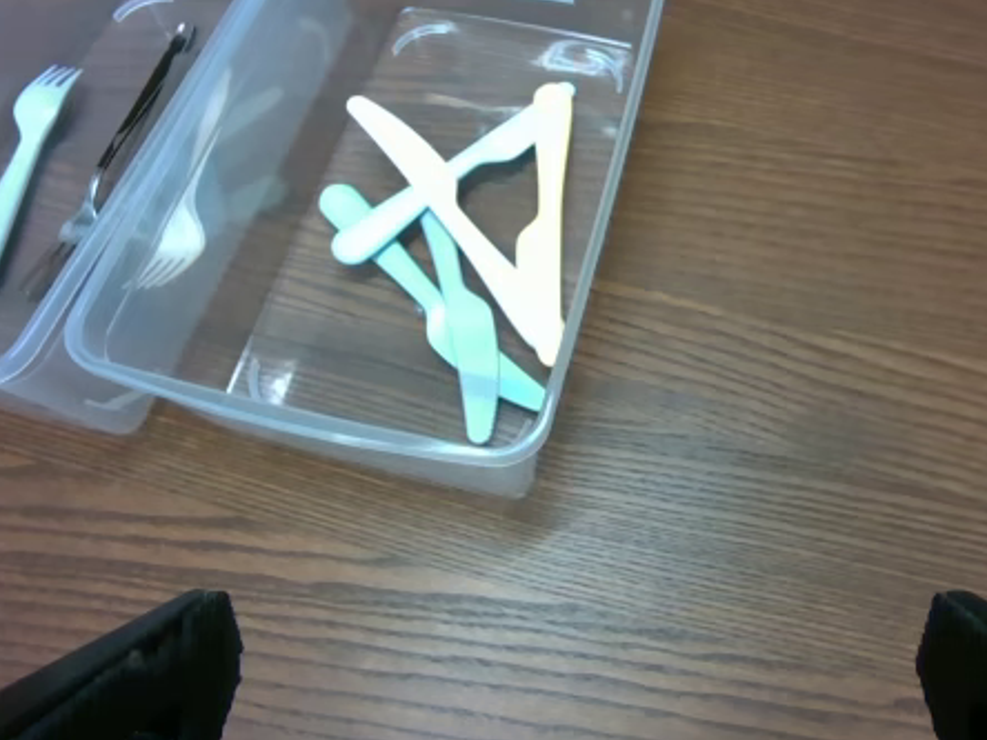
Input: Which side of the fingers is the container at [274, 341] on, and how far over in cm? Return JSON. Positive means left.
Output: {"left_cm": 15.4}
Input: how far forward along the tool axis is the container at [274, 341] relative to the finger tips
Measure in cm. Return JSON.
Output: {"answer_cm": 27.3}
